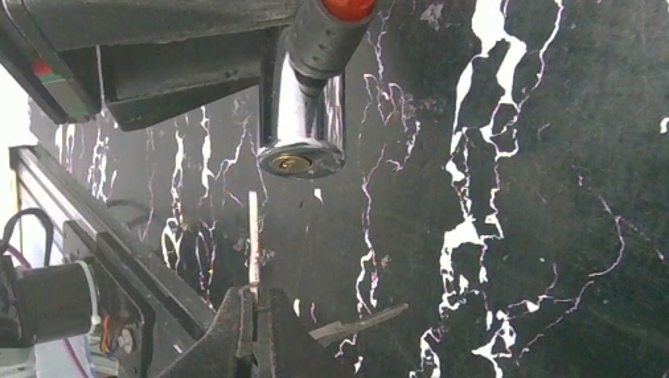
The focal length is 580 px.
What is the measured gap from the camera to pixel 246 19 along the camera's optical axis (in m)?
0.156

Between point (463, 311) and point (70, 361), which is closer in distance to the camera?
point (463, 311)

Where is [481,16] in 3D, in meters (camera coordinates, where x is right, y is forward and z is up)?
(0.044, 0.183, 0.052)

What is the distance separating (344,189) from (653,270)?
4.48 inches

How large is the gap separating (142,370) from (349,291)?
25.1cm

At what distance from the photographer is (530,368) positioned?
0.177 metres

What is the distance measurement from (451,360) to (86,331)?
35.8 cm

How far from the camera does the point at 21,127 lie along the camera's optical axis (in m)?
0.682

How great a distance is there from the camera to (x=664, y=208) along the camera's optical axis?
0.488 ft

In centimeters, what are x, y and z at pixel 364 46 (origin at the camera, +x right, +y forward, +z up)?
(1.0, 22.0, 5.3)

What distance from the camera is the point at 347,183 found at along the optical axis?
233mm

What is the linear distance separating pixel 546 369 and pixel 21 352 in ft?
1.264

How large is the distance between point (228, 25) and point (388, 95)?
7.5cm

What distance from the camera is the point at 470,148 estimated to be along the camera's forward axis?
0.620 ft

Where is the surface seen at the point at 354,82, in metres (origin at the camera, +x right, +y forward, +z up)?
(0.007, 0.225, 0.040)

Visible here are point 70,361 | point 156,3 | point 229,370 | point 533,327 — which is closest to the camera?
point 229,370

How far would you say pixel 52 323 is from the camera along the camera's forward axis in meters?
0.426

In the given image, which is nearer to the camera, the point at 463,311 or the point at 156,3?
the point at 156,3

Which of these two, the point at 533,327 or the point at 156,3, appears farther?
the point at 533,327

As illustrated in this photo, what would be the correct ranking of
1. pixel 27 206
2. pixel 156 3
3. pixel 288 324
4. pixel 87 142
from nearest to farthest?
pixel 288 324 → pixel 156 3 → pixel 87 142 → pixel 27 206

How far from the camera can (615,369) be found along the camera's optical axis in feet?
0.523

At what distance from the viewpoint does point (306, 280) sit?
25.7cm

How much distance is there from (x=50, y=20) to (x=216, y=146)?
0.560 ft
